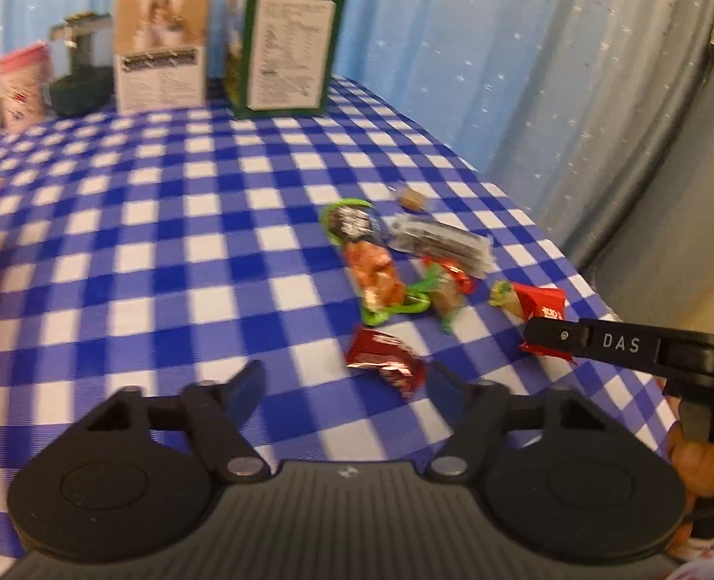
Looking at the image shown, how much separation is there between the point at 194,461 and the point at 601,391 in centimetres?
29.4

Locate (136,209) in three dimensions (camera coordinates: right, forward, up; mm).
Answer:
(-190, 252, 69)

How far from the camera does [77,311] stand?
0.179 meters

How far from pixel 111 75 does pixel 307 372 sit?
1.788ft

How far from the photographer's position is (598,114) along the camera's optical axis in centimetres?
72.4

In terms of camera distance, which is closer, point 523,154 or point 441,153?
point 441,153

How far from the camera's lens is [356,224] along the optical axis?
0.274 metres

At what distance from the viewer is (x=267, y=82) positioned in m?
0.371

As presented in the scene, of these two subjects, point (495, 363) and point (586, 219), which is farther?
point (586, 219)

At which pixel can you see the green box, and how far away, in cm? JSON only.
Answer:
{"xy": [286, 47], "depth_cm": 34.5}

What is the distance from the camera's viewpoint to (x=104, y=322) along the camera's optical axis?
0.595 ft

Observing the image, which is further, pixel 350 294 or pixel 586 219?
pixel 586 219

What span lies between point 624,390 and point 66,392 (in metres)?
0.417

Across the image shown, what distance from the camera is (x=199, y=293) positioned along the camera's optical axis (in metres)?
0.216

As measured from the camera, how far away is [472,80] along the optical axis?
712 mm

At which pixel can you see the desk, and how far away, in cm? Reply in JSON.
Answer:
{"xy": [148, 248], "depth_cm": 22.9}

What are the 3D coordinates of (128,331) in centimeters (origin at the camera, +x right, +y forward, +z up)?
(-14.2, 18.3, -2.7)

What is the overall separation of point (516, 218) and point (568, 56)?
2.236 ft

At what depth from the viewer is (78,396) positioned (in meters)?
0.146
